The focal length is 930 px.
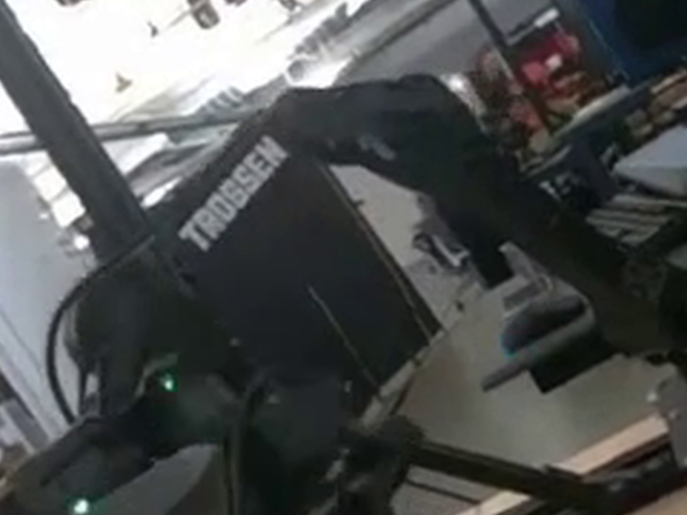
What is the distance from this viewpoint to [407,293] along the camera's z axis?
5.285 m

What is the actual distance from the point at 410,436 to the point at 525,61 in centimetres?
425.8

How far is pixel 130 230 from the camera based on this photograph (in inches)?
31.53

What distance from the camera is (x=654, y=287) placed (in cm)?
70.5

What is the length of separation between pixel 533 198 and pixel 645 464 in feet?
0.865

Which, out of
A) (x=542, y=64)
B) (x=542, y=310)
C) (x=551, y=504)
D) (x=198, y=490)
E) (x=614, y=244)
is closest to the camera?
(x=198, y=490)

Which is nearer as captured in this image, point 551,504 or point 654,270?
point 654,270

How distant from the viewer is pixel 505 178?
2.184 feet

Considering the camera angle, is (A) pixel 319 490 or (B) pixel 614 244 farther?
(B) pixel 614 244

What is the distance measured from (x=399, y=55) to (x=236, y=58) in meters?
0.844

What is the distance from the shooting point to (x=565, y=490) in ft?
2.514

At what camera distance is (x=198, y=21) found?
16.039 feet

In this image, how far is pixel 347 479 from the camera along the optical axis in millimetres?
532

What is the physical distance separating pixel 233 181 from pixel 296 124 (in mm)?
59

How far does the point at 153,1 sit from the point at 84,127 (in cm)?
428.7

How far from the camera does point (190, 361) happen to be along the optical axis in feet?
1.783

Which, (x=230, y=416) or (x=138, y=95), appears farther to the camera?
(x=138, y=95)

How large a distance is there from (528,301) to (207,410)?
2.590 ft

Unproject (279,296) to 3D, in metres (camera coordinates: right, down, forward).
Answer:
(-0.335, 0.211, 4.964)

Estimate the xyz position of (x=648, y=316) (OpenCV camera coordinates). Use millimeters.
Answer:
(235, 45, 704)

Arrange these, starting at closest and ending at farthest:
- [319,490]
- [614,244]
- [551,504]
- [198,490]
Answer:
[198,490], [319,490], [614,244], [551,504]

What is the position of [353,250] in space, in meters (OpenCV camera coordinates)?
(0.061, -0.033, 5.143)

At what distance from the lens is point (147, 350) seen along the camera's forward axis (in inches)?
20.75
